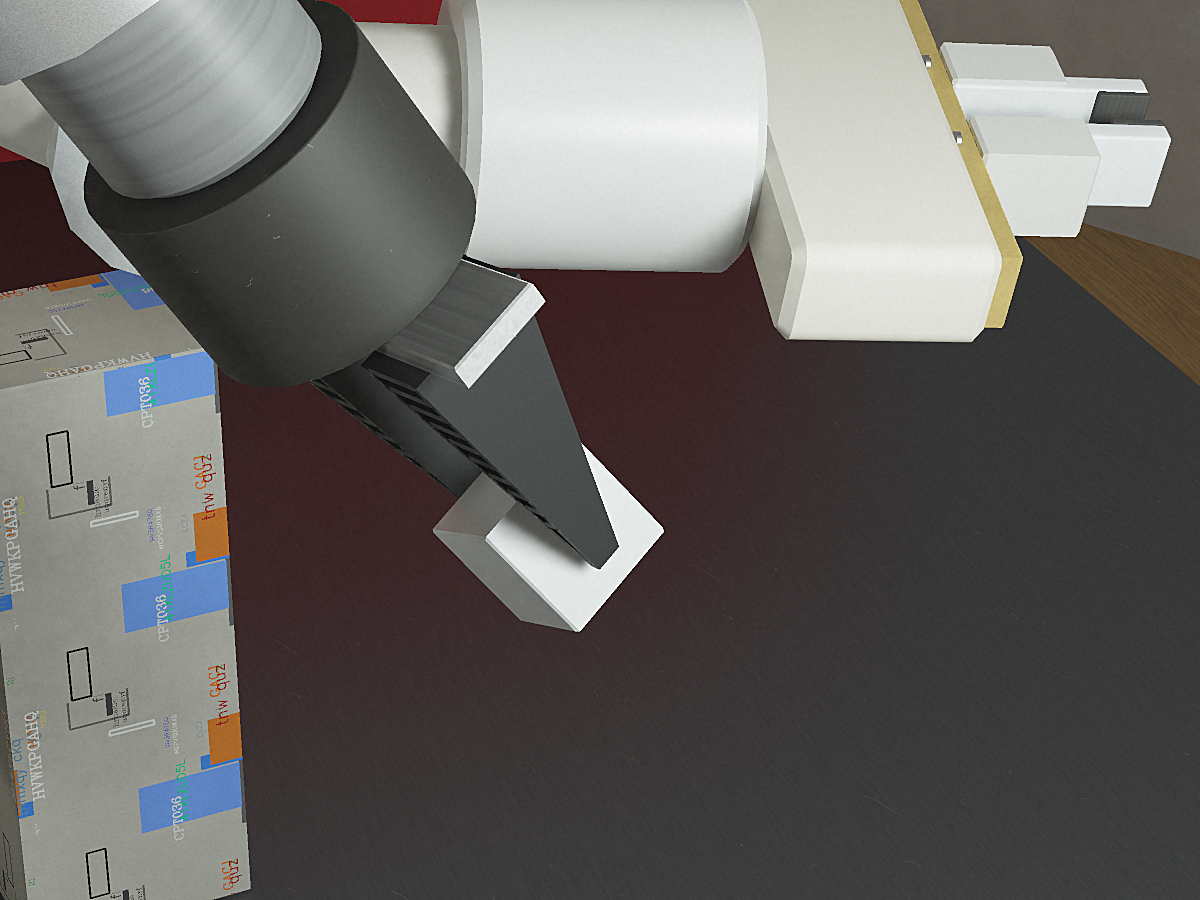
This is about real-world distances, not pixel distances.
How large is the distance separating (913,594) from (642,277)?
308mm

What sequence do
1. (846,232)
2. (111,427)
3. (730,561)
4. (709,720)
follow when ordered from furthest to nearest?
(730,561), (709,720), (111,427), (846,232)

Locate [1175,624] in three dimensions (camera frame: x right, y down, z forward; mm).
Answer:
(215, 65, 1107)

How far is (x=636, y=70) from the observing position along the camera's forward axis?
71.3 cm

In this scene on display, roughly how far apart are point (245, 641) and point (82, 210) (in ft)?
1.377

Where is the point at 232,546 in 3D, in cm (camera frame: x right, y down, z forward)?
(-14.4, 3.8, 115.7)

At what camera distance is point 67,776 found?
90.7cm

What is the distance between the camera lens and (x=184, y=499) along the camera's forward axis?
884 millimetres

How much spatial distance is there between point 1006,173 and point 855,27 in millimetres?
61

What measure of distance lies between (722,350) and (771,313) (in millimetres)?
599

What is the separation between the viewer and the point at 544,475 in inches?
24.29

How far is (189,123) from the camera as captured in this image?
1.808 feet

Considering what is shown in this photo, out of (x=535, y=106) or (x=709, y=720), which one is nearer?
(x=535, y=106)

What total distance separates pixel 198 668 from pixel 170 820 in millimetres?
54

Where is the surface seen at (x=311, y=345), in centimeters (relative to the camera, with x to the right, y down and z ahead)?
(-5.6, -2.0, 58.0)

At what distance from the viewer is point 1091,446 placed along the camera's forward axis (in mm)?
1234

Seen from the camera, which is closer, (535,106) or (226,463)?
(535,106)

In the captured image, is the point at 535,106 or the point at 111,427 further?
the point at 111,427

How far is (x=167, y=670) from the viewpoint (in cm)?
90.7

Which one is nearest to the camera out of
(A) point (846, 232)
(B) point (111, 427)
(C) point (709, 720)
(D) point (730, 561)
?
(A) point (846, 232)

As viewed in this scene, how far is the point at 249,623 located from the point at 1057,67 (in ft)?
1.467

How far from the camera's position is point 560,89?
70.8 cm

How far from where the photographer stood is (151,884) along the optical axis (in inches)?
36.94
